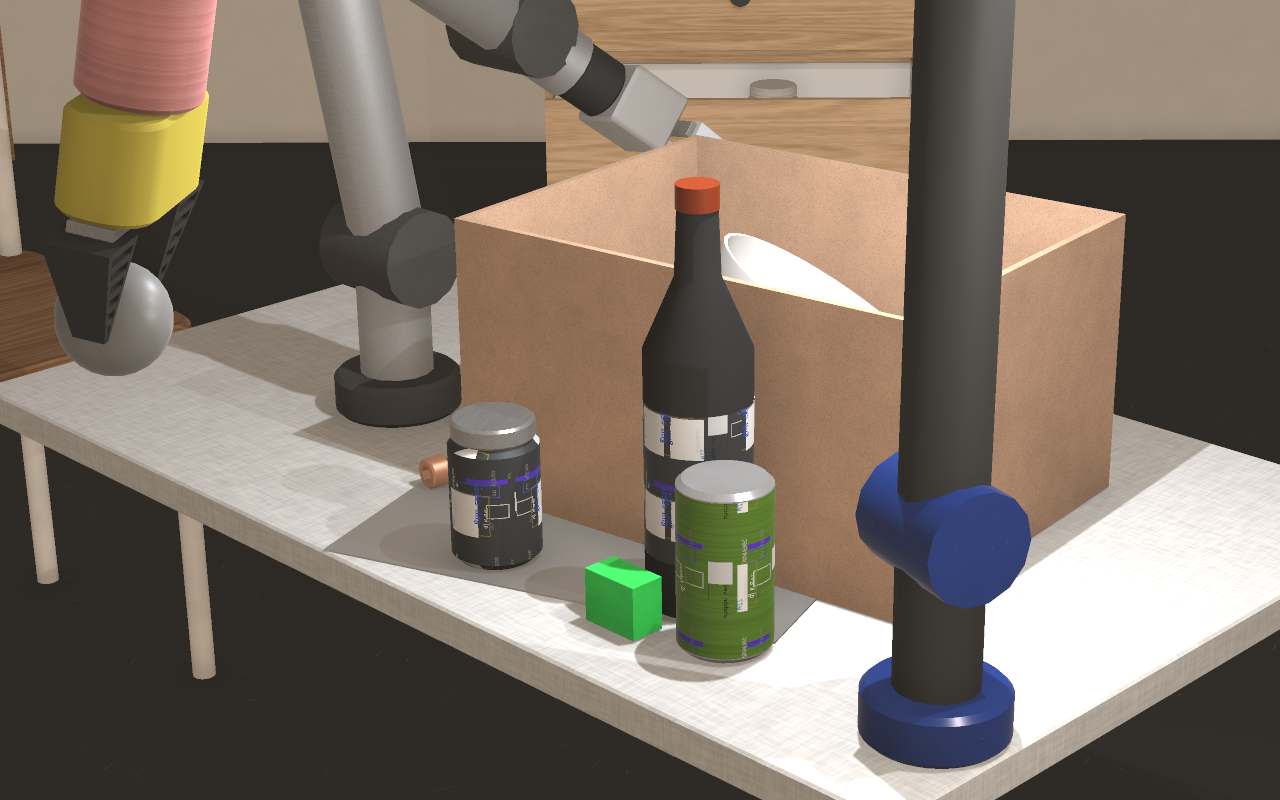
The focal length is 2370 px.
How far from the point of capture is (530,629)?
1625 mm

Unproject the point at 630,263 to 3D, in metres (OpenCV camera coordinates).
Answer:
(-0.007, -0.097, 1.677)

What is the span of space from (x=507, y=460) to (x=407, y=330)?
32.6 centimetres

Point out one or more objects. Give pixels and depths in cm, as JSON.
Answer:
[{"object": "bottle", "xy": [692, 375], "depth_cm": 156.7}, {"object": "jar", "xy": [494, 485], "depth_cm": 168.2}]

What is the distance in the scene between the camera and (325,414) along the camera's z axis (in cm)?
200.9

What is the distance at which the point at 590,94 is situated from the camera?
2157 millimetres

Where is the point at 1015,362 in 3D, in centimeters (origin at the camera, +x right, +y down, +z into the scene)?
(26.5, -2.6, 167.1)

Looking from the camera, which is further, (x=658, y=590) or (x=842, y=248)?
(x=842, y=248)

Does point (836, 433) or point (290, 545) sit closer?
point (836, 433)

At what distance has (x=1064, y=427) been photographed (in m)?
1.755

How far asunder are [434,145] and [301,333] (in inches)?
122.56

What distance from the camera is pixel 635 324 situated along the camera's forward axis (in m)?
1.691

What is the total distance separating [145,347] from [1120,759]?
5.925 feet

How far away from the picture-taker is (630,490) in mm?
1742

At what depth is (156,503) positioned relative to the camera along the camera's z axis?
11.234 feet

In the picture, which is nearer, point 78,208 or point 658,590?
point 78,208

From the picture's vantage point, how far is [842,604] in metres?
1.647

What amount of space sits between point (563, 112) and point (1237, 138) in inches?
106.87
